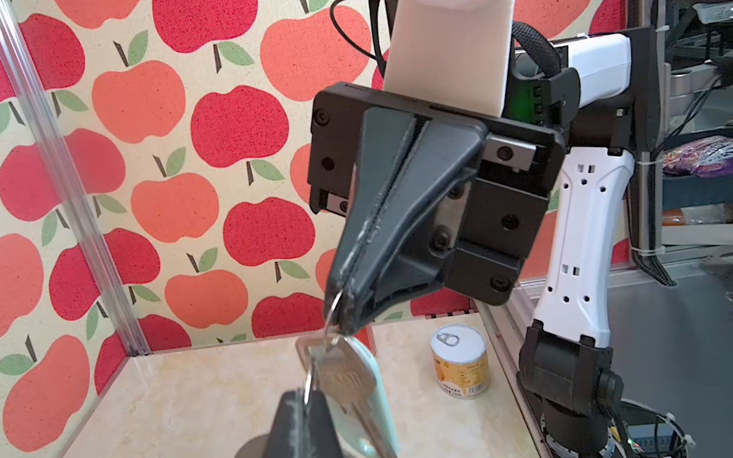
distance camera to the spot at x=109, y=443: 653mm
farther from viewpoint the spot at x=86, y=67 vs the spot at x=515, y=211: the spot at x=86, y=67
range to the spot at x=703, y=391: 601mm
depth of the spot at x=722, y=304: 719mm
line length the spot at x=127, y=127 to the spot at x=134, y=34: 164mm
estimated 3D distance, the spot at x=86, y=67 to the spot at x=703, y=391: 1033mm
